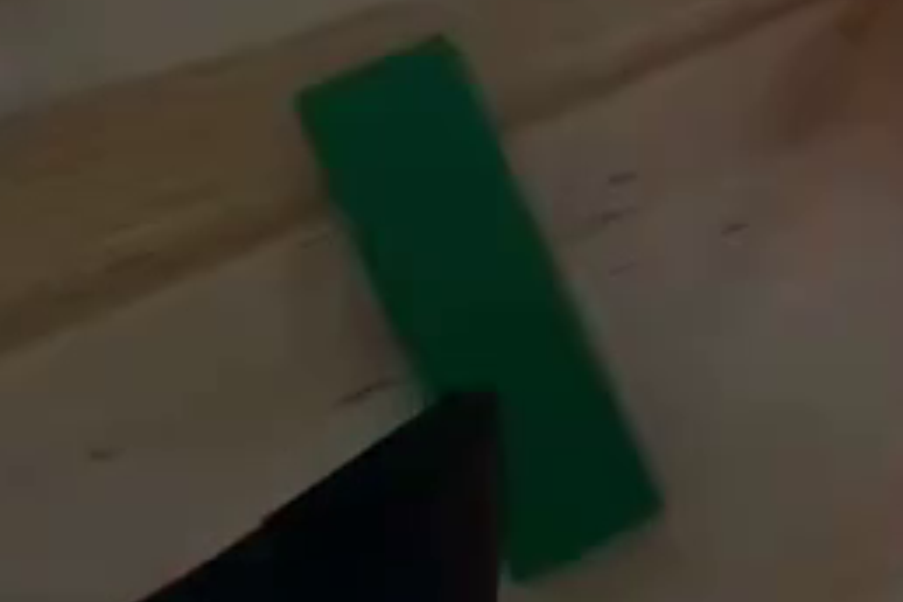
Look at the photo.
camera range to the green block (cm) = 15.4
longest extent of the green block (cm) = 7.2
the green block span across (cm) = 2.3
